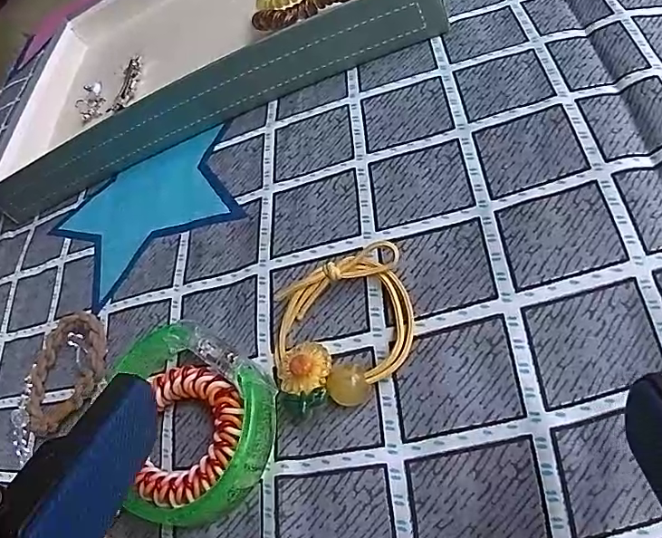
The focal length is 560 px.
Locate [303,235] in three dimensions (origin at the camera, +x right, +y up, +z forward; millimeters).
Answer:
(-11, 13, 216)

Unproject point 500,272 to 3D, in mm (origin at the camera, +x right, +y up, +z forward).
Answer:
(54, -1, 172)

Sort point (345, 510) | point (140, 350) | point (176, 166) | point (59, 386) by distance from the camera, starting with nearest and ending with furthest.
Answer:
point (345, 510), point (140, 350), point (59, 386), point (176, 166)

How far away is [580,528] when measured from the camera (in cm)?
12.5

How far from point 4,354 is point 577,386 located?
276 millimetres

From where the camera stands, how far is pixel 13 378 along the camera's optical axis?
251 mm

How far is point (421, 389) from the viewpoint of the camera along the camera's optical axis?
0.17 meters

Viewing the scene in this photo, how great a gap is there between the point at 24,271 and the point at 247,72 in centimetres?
17.3

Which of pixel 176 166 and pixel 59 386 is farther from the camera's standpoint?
pixel 176 166

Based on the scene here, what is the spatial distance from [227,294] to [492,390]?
11.0cm

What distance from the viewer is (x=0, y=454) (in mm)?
229

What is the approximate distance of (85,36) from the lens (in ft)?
1.41

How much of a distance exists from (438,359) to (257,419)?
2.39 inches

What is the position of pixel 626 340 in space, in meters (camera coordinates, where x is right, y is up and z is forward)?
(0.085, -0.022, 0.145)

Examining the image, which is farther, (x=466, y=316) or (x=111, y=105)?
(x=111, y=105)

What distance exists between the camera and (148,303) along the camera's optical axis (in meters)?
0.23

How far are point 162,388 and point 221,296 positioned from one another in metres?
0.04

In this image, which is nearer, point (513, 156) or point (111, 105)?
point (513, 156)

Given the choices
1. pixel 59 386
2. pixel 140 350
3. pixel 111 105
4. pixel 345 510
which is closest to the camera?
pixel 345 510

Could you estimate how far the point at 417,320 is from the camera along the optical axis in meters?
0.18

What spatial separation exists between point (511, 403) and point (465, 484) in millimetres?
27

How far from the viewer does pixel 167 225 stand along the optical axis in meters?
0.26

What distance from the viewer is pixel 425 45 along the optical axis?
9.75 inches
